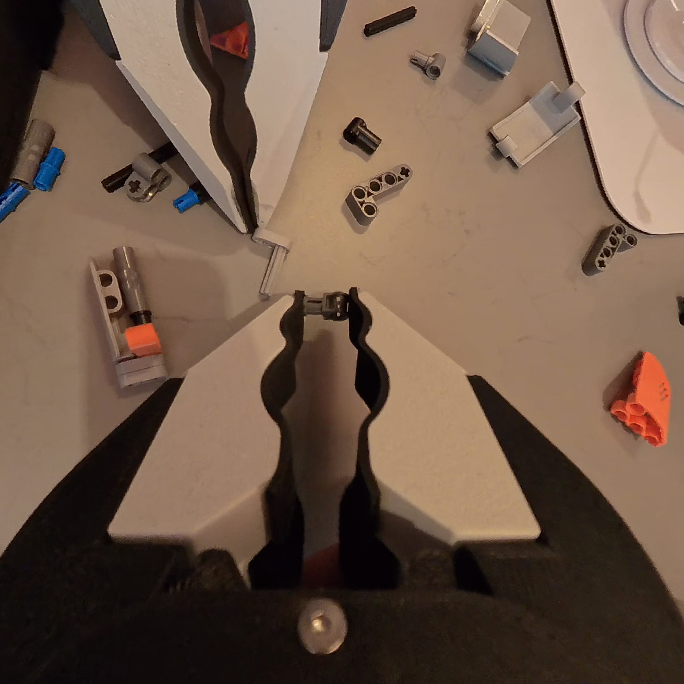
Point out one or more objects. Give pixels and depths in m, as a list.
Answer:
- small dark grey connector (326, 305): 0.141 m
- pin (274, 256): 0.162 m
- white tray (639, 181): 0.227 m

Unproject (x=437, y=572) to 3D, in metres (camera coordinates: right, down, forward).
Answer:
(0.013, 0.032, 0.059)

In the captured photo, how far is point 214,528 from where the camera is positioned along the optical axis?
6.4cm

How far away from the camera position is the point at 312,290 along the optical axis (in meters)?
0.168

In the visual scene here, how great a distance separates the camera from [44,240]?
0.142 metres

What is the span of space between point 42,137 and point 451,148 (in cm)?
16.8

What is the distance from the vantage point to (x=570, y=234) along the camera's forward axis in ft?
0.695

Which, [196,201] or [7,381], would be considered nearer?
[7,381]

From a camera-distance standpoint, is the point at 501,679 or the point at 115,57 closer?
the point at 501,679

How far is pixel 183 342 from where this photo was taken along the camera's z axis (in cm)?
15.1

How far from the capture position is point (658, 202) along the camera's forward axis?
22.9 centimetres

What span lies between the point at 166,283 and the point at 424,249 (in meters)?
0.108

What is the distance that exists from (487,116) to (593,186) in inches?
2.64

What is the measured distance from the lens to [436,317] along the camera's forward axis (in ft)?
0.599

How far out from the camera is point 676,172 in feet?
0.776

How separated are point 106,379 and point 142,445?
0.079m

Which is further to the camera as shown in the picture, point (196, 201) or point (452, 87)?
point (452, 87)

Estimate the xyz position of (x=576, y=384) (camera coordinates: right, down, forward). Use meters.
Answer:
(0.106, 0.019, 0.197)
